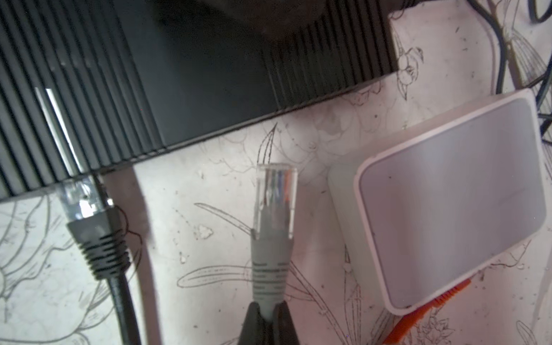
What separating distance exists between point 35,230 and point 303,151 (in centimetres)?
11.2

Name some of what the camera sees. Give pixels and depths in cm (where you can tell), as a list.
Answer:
- white switch (448, 199): 11.2 cm
- plug (274, 191)
- orange cable (411, 322)

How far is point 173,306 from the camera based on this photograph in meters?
0.10

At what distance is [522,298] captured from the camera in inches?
6.39

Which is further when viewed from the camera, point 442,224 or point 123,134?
point 442,224

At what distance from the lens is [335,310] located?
0.411ft

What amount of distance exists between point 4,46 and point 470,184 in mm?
175

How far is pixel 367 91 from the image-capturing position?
122 millimetres

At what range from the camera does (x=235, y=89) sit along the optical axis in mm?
79

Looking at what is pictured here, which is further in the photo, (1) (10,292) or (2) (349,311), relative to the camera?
(2) (349,311)

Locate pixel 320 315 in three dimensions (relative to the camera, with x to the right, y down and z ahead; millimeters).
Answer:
(22, 68, 123)

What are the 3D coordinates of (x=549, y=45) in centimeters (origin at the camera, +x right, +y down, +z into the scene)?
(16.3, -7.1, 15.3)

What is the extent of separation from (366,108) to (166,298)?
0.12 metres

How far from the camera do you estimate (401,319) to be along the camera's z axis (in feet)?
0.45

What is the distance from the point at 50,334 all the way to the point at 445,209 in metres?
0.17

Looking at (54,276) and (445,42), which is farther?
(445,42)

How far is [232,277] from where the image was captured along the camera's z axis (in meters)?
0.11

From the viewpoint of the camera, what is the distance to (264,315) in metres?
0.08
